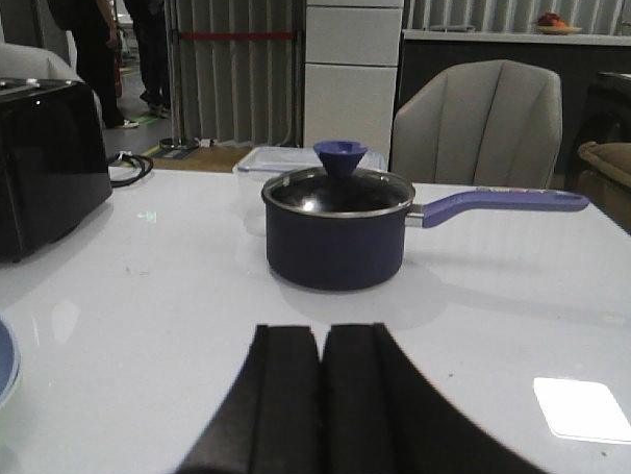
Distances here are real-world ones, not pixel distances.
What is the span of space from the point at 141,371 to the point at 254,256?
0.229m

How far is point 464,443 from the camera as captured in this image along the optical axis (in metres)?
0.077

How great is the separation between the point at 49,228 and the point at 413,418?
625mm

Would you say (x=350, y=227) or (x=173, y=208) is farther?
(x=173, y=208)

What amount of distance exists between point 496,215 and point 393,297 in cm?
31.7

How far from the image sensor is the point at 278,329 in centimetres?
11.1

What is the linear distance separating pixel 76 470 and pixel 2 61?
1.666m

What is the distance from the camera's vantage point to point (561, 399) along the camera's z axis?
0.408m

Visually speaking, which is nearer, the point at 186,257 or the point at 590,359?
the point at 590,359

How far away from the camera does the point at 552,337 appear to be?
1.600 feet

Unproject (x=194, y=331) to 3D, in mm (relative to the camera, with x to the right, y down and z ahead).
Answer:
(-111, 87, 473)

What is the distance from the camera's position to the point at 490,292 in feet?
1.846

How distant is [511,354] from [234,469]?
17.11 inches

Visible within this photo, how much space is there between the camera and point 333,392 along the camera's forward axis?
0.305 ft

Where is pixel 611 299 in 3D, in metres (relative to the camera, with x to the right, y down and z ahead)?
(0.316, 0.066, 0.557)

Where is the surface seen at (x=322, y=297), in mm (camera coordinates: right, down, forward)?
(7, 63, 538)

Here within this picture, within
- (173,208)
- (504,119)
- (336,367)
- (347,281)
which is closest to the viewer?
(336,367)

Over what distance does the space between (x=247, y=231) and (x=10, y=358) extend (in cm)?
38.4

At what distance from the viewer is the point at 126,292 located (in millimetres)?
536

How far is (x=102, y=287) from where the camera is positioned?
1.784ft

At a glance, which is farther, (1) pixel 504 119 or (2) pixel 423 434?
(1) pixel 504 119

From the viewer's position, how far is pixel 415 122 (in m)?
1.584

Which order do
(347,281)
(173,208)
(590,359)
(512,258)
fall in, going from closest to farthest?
(590,359) → (347,281) → (512,258) → (173,208)
